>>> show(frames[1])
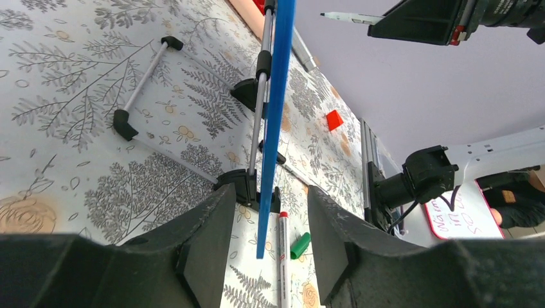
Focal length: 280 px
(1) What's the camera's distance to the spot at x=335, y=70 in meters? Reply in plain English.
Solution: The camera is 0.773 meters from the spot at x=335, y=70.
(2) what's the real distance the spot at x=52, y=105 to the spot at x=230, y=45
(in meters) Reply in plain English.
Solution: Around 0.285 meters.
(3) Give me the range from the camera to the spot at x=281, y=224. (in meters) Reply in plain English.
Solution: Roughly 0.302 meters from the viewpoint.
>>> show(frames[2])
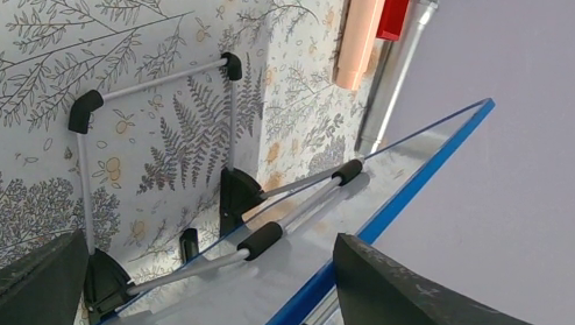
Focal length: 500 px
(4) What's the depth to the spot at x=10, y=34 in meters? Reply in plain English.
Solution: Close to 0.217 meters.
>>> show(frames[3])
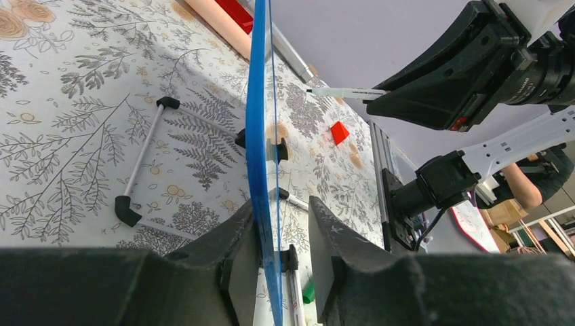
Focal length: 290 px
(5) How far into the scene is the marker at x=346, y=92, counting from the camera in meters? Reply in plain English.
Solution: I'd say 0.284 meters.
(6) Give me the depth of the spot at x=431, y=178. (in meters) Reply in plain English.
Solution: It's roughly 0.521 meters from the lens.
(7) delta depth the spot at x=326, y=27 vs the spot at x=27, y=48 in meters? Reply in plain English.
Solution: 0.454 meters more distance.
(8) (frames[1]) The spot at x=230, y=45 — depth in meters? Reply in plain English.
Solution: It's roughly 0.421 meters from the lens.
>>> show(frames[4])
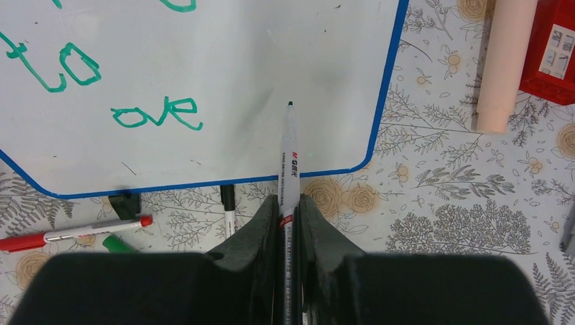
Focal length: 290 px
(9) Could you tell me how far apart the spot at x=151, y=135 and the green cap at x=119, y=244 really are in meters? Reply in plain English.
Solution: I get 0.131 meters.
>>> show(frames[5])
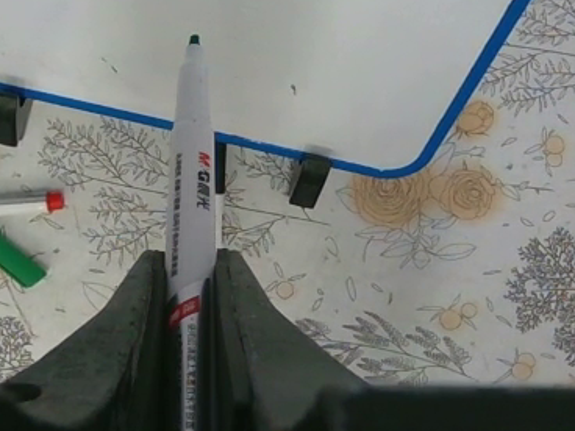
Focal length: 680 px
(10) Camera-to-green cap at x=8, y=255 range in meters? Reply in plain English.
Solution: 0.333 meters.
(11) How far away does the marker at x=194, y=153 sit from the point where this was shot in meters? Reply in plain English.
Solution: 0.145 meters from the camera.
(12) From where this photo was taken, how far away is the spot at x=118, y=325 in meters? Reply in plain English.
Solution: That's 0.099 meters.
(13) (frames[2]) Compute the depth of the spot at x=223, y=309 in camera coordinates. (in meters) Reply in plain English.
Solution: It's 0.169 meters away.
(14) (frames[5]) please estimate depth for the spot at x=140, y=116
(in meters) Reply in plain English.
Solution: That's 0.319 meters.
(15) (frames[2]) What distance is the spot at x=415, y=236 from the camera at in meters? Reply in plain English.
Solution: Looks like 0.861 meters.
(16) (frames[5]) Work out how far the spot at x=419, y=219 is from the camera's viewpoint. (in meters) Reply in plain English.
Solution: Depth: 0.369 meters.
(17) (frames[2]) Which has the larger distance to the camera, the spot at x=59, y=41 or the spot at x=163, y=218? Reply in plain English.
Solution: Probably the spot at x=163, y=218.
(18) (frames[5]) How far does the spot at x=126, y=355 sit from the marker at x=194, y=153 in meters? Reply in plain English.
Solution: Straight line: 0.065 meters.
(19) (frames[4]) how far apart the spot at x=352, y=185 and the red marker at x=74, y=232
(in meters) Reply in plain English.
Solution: Approximately 0.276 meters.
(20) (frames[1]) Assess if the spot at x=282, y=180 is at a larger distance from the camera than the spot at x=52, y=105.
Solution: Yes.
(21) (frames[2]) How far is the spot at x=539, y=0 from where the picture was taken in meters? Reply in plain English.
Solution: Somewhere near 0.693 meters.
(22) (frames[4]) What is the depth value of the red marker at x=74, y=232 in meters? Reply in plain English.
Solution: Roughly 0.280 meters.
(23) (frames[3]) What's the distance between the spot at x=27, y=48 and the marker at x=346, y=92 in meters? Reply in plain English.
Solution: Around 0.282 meters, point to point.
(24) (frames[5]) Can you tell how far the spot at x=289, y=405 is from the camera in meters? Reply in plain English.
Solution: It's 0.072 meters away.
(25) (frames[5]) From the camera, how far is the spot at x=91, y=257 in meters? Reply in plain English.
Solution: The depth is 0.346 meters.
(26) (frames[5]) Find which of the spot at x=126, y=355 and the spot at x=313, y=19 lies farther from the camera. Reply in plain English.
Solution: That's the spot at x=313, y=19.
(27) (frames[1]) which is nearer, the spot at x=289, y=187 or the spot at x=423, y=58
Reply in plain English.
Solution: It's the spot at x=289, y=187.
